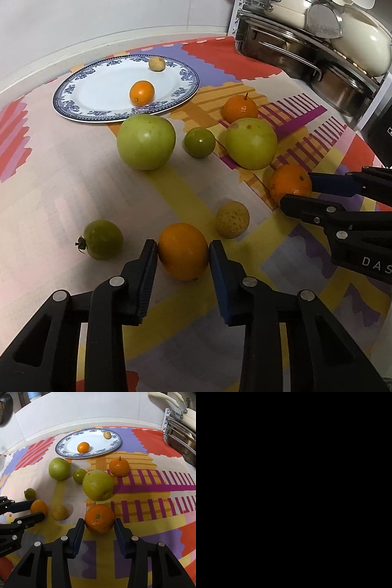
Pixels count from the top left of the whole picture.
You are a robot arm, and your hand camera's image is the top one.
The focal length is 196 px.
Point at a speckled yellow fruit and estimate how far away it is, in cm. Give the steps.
Location: (232, 219)
Endpoints: (232, 200), (232, 238)
Size in pixels = 238 - 200 = 38 px
Actual size ≈ 2.8 cm
Distance = focal length * actual size / size in pixels = 196 * 2.8 / 38 = 14.4 cm
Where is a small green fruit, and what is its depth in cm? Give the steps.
Location: (200, 142)
Endpoints: (185, 136), (214, 150)
Size in pixels = sqrt((214 - 185)^2 + (150 - 136)^2) = 32 px
Actual size ≈ 3.0 cm
Distance = focal length * actual size / size in pixels = 196 * 3.0 / 32 = 18.4 cm
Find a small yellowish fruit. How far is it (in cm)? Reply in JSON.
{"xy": [157, 63], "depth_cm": 26.3}
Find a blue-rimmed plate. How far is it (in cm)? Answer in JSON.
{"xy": [83, 88], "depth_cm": 24.1}
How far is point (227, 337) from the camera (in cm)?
10.8
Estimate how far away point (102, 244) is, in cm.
11.6
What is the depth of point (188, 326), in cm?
11.2
